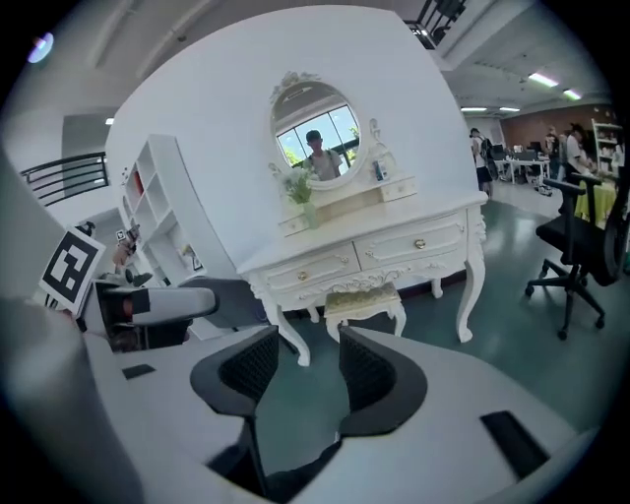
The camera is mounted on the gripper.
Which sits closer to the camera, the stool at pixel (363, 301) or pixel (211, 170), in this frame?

The stool at pixel (363, 301)

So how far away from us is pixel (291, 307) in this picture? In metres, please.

~0.616 m

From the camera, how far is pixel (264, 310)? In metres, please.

~0.748 m

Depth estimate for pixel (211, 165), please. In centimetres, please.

~82.2 cm

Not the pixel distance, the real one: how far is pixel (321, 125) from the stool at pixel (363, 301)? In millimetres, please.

~914 mm

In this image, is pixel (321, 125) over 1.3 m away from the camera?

No

